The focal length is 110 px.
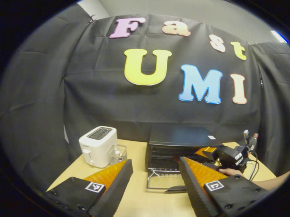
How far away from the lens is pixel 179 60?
0.666m

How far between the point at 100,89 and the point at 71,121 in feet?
1.328

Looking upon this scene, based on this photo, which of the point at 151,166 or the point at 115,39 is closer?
the point at 151,166

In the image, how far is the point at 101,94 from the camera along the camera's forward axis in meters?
0.713

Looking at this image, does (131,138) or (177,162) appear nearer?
(177,162)

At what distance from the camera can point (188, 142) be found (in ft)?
1.293

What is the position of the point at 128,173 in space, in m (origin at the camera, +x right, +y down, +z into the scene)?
(-0.024, 0.097, 0.115)

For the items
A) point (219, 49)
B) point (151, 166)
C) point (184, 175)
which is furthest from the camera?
point (219, 49)

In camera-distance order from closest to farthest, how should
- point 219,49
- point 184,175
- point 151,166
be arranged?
point 184,175 → point 151,166 → point 219,49

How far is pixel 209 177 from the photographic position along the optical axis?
70mm

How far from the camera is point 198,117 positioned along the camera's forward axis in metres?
0.713

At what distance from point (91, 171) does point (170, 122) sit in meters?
0.622

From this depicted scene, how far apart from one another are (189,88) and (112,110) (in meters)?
0.576

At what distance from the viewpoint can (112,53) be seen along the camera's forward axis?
67.1cm

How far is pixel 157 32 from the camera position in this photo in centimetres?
64.0

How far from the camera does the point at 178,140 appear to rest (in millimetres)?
410

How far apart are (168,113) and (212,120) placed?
35.9 cm

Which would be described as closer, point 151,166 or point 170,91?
point 151,166

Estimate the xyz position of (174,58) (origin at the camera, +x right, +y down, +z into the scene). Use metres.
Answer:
(0.202, -0.414, 0.667)

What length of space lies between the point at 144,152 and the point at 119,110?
371mm

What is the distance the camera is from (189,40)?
0.624 metres

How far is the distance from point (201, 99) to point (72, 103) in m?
0.998

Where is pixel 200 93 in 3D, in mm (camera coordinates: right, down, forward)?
(397, -125, 690)
